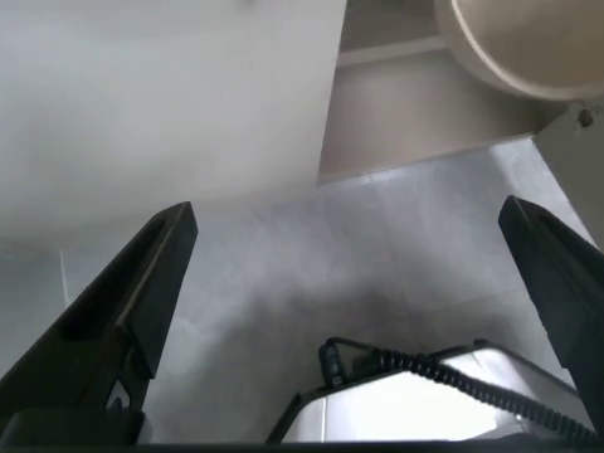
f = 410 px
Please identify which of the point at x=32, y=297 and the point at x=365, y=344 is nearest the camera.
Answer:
The point at x=32, y=297.
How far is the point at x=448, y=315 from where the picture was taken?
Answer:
Roughly 70.0 cm.
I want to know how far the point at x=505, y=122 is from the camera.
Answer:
Roughly 67.3 cm.
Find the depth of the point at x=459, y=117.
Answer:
Roughly 67.3 cm.
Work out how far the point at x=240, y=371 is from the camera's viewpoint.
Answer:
Roughly 67.5 cm.
